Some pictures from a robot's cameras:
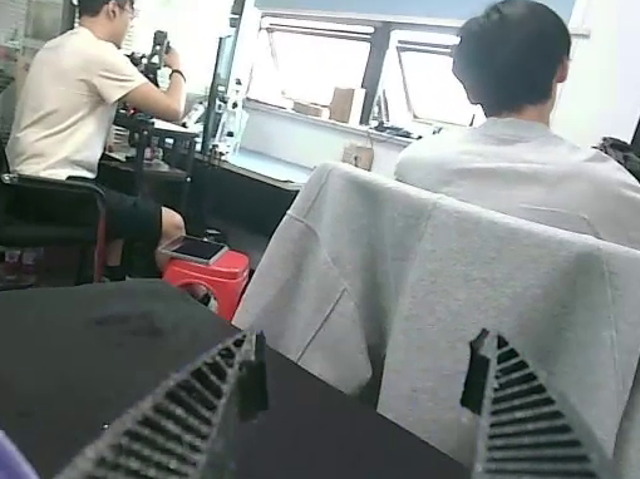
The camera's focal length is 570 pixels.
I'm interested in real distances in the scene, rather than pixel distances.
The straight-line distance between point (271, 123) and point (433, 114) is one hundred seven centimetres.
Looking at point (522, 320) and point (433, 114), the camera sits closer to point (522, 320).
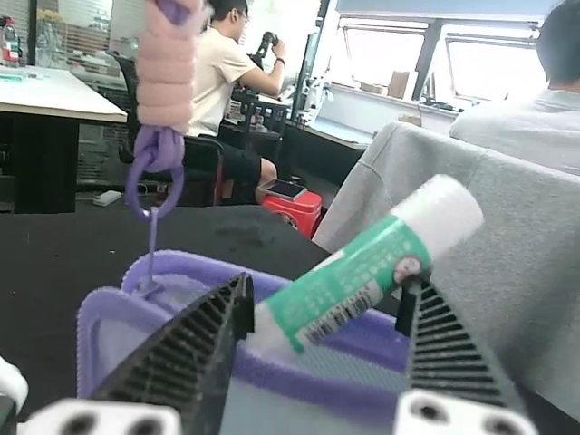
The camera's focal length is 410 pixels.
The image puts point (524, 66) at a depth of two hundred twenty-seven centimetres.
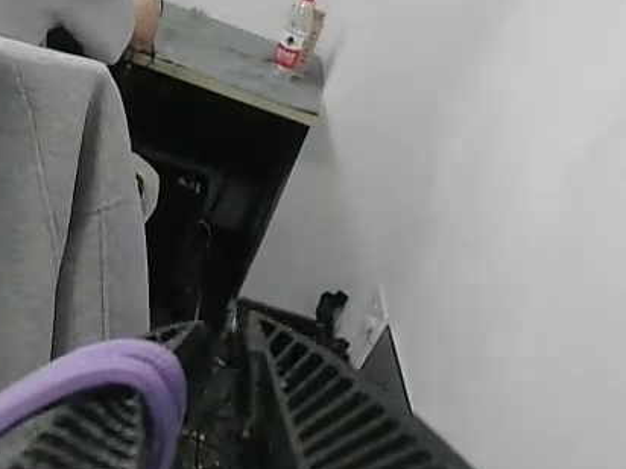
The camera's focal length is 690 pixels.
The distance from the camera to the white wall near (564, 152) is one hundred two centimetres.
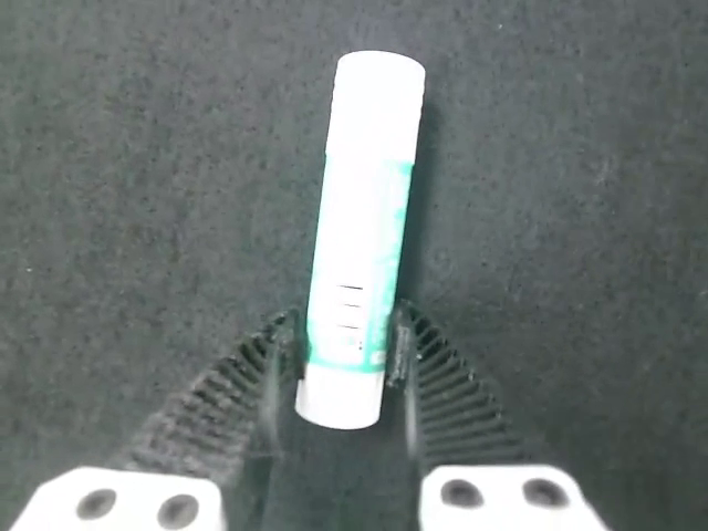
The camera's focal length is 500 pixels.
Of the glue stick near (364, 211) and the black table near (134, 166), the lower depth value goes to the glue stick.
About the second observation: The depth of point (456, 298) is sixty-two centimetres.
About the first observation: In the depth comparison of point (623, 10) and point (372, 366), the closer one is point (372, 366).
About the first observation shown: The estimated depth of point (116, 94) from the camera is two hundred three centimetres.
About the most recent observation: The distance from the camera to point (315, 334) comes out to twelve centimetres.
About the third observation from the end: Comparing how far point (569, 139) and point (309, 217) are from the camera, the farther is point (309, 217).
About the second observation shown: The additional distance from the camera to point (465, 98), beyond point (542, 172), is two hundred one centimetres.
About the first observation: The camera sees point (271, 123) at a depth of three hundred forty-two centimetres.
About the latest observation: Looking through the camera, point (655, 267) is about fifteen centimetres away.
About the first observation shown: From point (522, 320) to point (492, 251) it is eight centimetres.
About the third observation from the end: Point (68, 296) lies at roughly forty-five centimetres from the camera.
